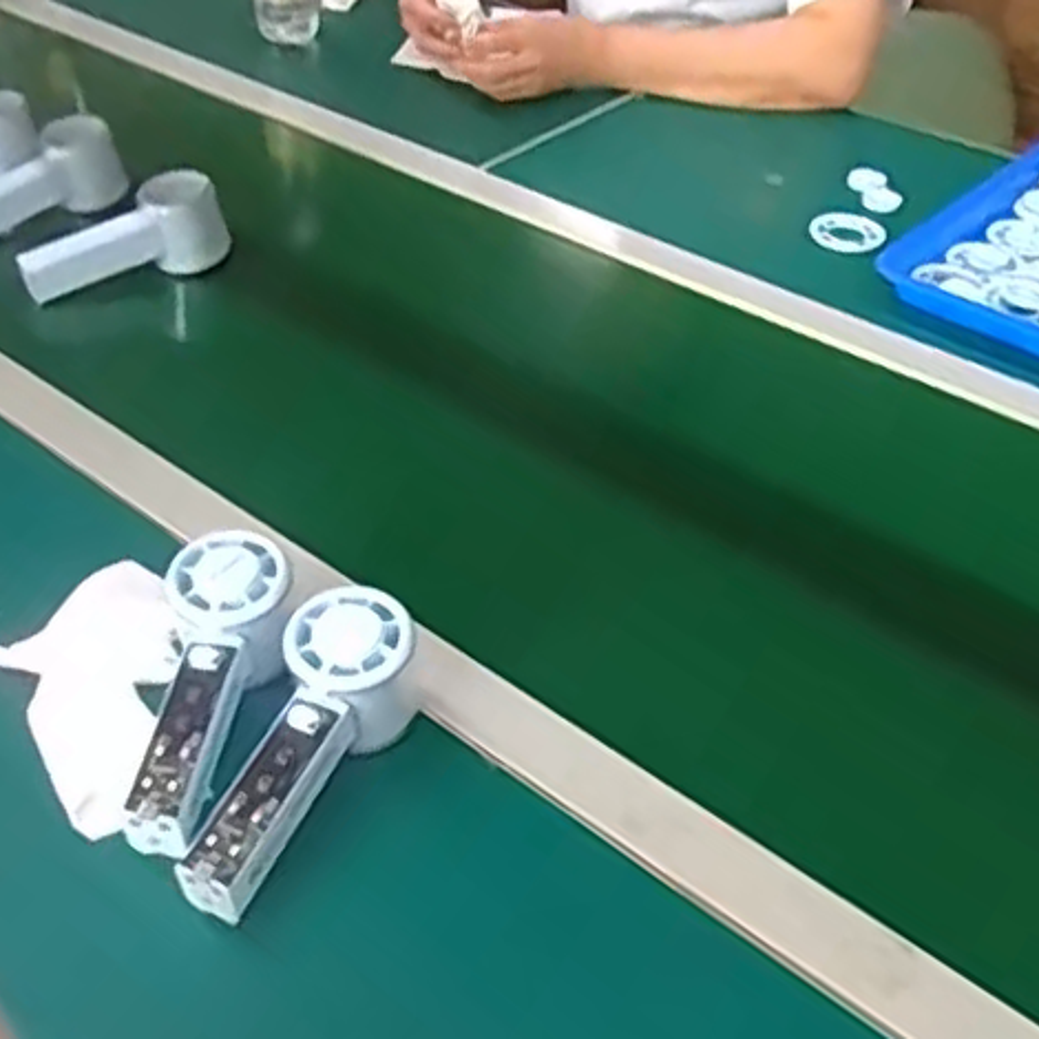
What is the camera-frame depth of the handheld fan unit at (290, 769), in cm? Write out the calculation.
Edges: (387, 594), (233, 926)
Real span parallel to the image plane ~ 16.4 cm
Span in pixels = sqrt((387 - 233)**2 + (926 - 594)**2) = 366 px
Focal length ~ 1240 px
Depth = focal length * real span / span in pixels = 1240 * 16.4 / 366 = 55.6 cm
